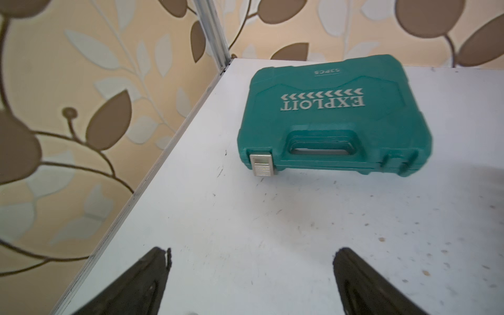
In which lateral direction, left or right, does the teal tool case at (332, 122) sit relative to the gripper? right
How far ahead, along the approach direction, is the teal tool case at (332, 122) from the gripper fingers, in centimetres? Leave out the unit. 17.4
